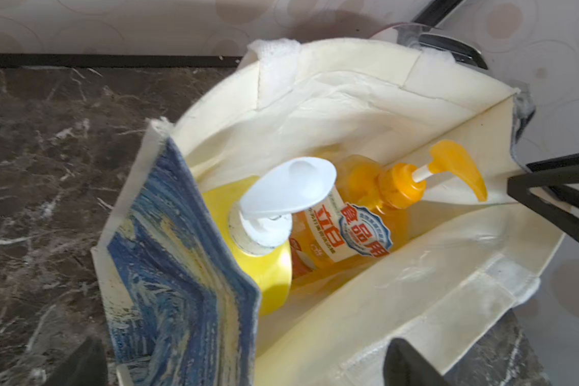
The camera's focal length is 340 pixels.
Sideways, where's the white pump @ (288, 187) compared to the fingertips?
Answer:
2.0cm right
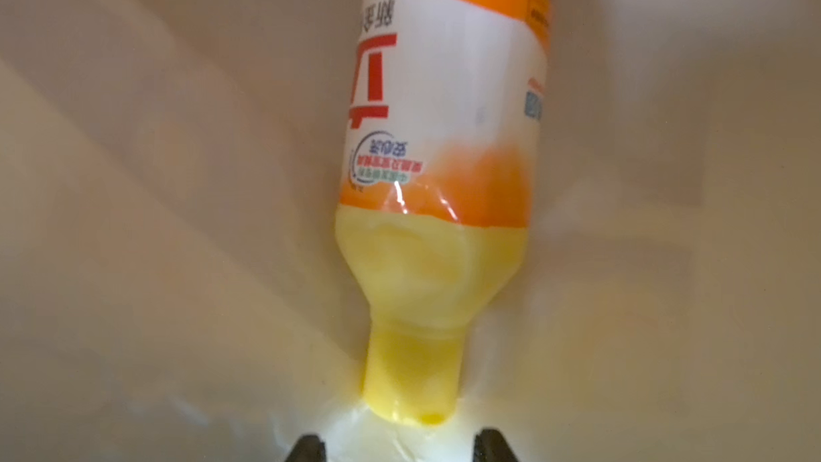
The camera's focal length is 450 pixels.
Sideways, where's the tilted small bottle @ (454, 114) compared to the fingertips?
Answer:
1.2cm right
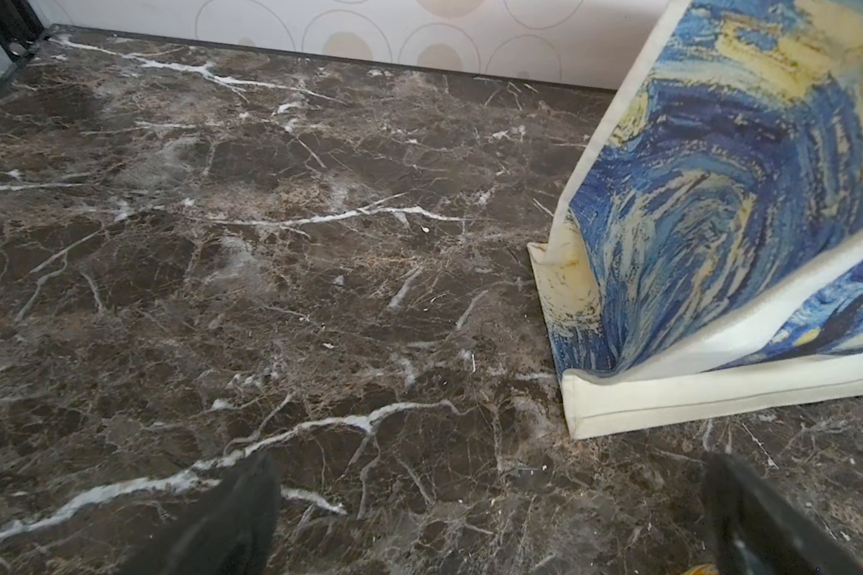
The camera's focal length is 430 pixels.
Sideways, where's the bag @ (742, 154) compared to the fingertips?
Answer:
11.0cm right
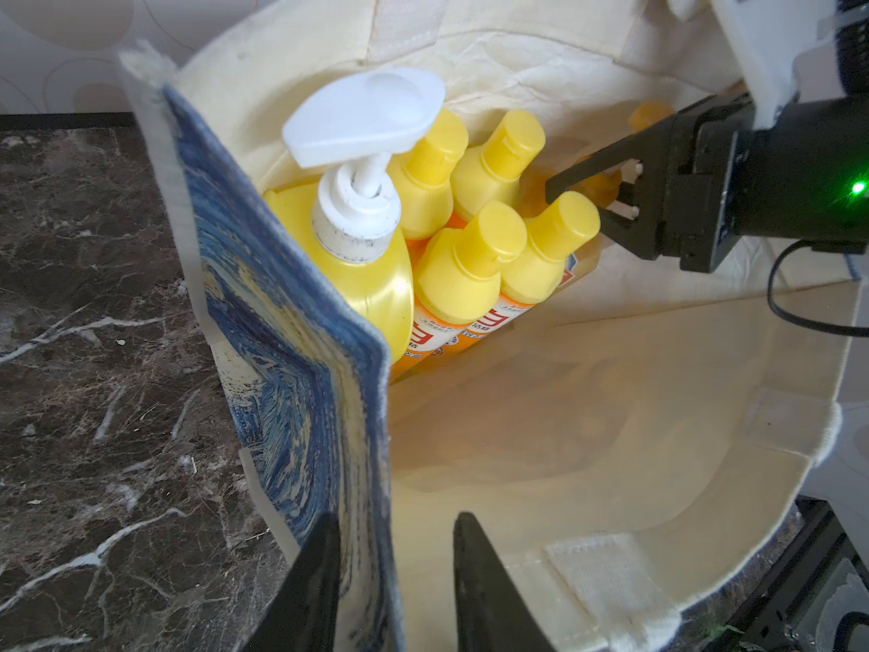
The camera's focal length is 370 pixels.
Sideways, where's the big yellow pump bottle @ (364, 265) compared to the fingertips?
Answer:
1.4cm left
